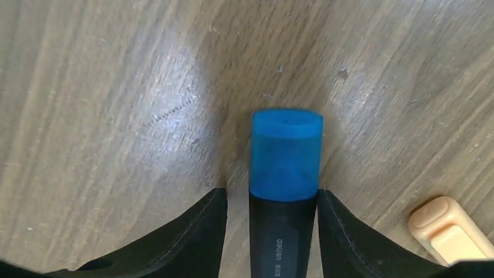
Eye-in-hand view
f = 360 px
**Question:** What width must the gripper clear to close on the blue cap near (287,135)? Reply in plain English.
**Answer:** 2.5 cm or so.

